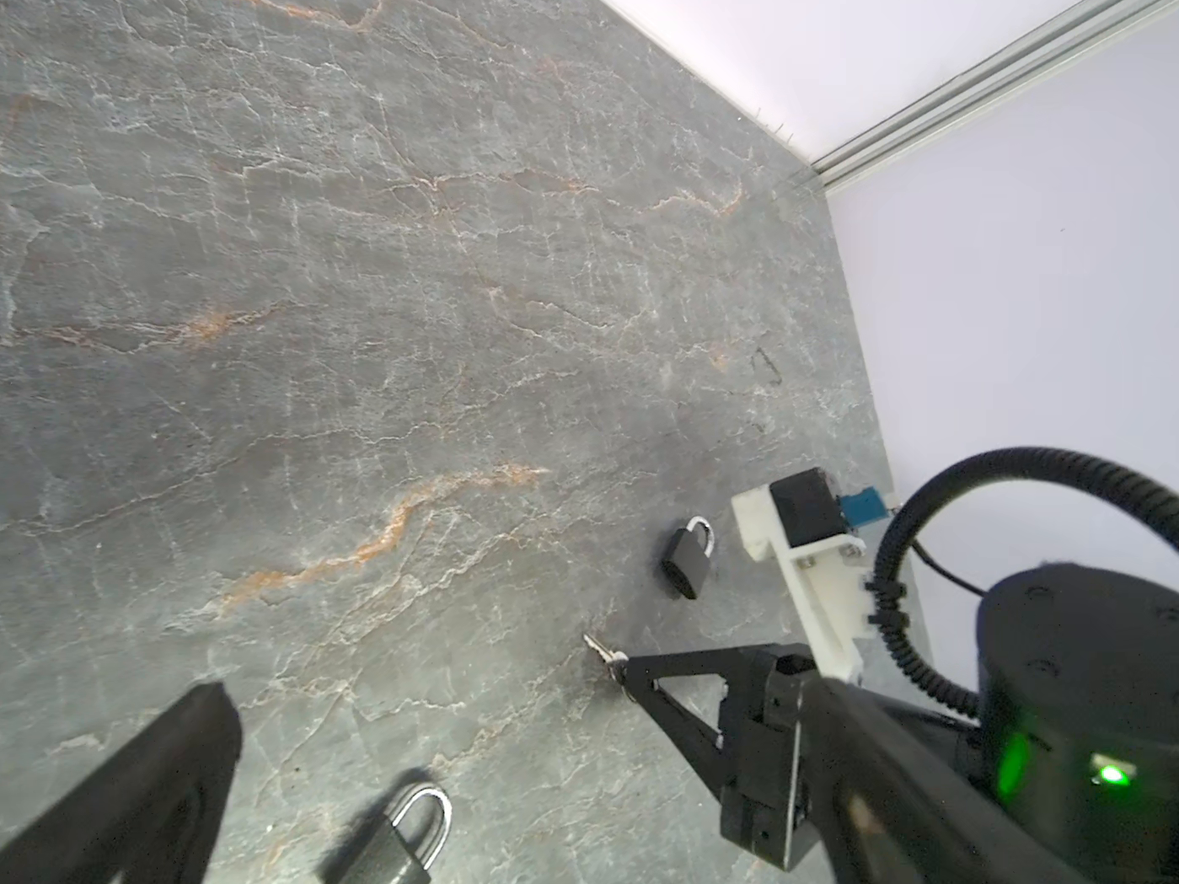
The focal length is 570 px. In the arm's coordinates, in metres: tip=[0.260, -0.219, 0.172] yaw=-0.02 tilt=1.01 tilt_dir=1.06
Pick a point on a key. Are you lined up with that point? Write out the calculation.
Key: pixel (597, 647)
Where the gripper would land if lowered straight down: (242, 678)
Error right in the image ≈ 0.185 m
Error up in the image ≈ 0.008 m
Image right, in the arm's axes = (cos(yaw), sin(yaw)) = (cos(-0.02), sin(-0.02)) = (1.000, -0.020)
Image up, in the arm's axes = (-sin(yaw), cos(yaw)) = (0.020, 1.000)
Move = error right × image right + error up × image up = 0.185 × (1.000, -0.020) + 0.008 × (0.020, 1.000) = (0.185, 0.004) m
Goal = tip + move = (0.260, -0.219) + (0.185, 0.004) = (0.445, -0.215) m
Distance to move = √(0.185² + 0.004²) = 0.185 m
Lined up (within 0.02 m)? 0.185 ≥ 0.02, so no
